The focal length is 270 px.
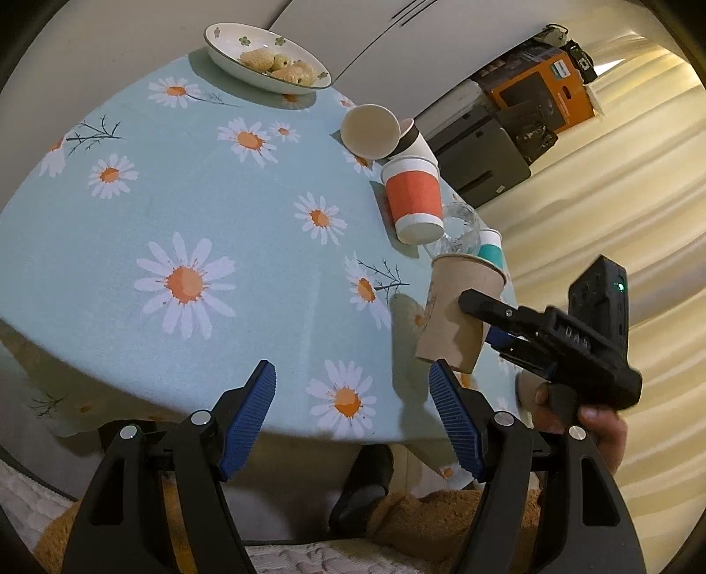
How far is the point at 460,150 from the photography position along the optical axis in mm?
1078

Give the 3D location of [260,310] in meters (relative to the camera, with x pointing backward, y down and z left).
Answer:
(-0.169, 0.009, 0.061)

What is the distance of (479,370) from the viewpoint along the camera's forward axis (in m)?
0.338

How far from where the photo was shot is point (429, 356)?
20.0 cm

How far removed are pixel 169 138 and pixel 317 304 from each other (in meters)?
0.188

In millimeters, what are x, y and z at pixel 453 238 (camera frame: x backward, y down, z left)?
(-386, -86, -149)

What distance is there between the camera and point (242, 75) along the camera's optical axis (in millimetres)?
214

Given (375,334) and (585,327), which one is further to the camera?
(375,334)

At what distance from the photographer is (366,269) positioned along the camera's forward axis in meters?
0.255

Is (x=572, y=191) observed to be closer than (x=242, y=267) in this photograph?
No

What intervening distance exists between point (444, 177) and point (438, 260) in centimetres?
118.1

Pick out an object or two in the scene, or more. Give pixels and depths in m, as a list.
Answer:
- cup [456, 311]: 0.199 m
- daisy tablecloth [177, 212]: 0.148 m

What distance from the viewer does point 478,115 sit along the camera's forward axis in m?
1.012

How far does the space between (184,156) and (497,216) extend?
144.0 centimetres

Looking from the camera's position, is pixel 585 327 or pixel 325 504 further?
pixel 325 504

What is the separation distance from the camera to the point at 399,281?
0.924 ft

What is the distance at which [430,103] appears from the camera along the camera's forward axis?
1.267 meters

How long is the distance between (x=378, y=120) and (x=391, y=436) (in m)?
0.342
